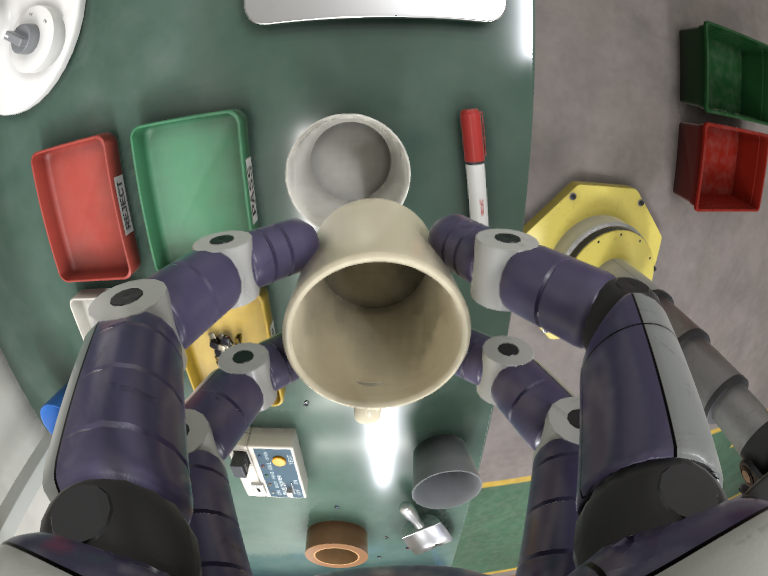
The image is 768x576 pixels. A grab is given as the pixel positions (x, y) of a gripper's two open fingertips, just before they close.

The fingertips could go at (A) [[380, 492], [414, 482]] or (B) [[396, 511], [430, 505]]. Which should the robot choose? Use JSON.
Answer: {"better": "B", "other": "misses"}

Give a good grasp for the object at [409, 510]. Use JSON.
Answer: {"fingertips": [[400, 515], [429, 505]]}

